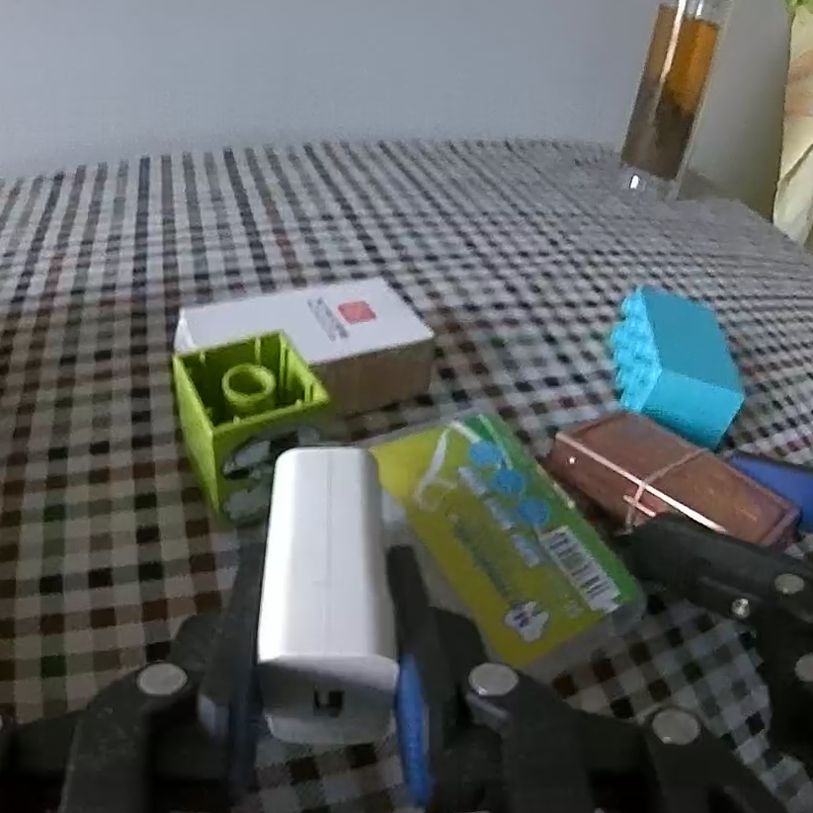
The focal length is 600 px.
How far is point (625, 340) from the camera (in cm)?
21.7
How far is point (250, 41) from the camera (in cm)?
33.9
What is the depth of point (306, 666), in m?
0.09
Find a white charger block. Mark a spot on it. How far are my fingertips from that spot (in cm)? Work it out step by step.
Where the fingertips would meet: at (325, 569), depth ≈ 13.1 cm
White charger block: at (325, 622), depth ≈ 8.8 cm
Ahead = object depth - fingertip depth = 8.8 - 13.1 = -4.3 cm
Right of the fingertips ≈ 0.0 cm
Down from the fingertips ≈ -0.3 cm
Total distance = √(ahead² + right² + down²) = √((-4.3)² + 0.0² + (-0.3)²) = 4.3 cm
